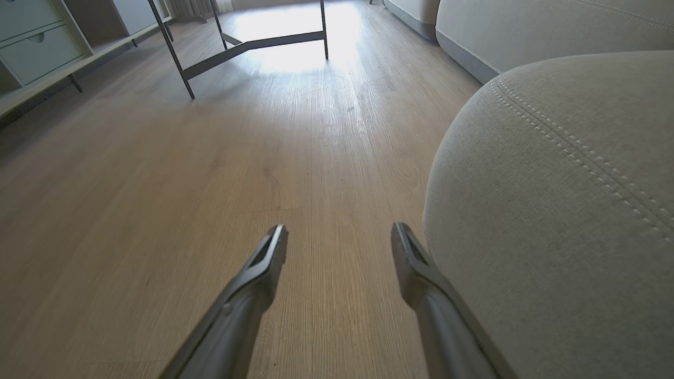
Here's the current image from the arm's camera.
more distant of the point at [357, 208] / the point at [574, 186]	the point at [357, 208]
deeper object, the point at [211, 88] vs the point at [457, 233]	the point at [211, 88]
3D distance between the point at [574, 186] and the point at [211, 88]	53.2 inches
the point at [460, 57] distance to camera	40.9 inches
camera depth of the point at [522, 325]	7.2 inches
